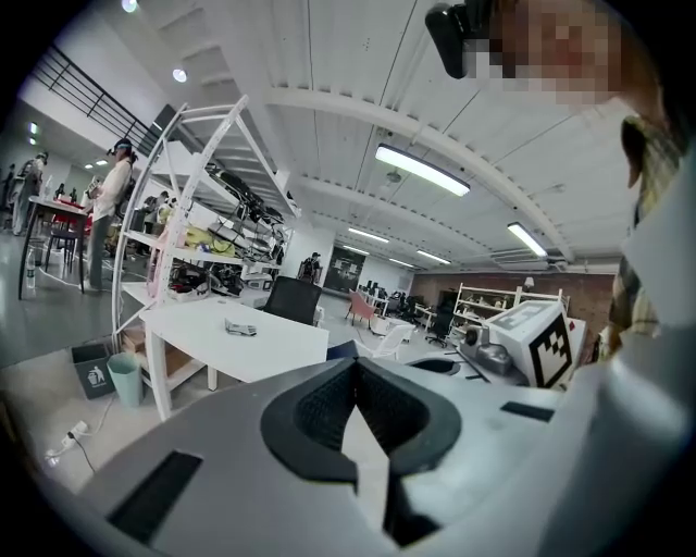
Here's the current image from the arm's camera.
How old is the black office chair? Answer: The photo can't show its age.
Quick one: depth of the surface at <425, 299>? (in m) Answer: 5.14 m.
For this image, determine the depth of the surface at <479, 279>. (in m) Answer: 3.98 m.
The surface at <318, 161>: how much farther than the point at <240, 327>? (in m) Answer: 1.81 m.
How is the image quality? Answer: It's well lit but strongly distorted by a fisheye lens, with dark corners and a pixelated patch at the upper right.
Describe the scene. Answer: A wide-angle view shows a large indoor workspace with a white table, office chairs and a white shelving rack loaded with equipment. Several people are standing at the left, and two bins sit on the floor near the table. A gray gripper fills the foreground, and a person with a blurred-out face is close by at the upper right.
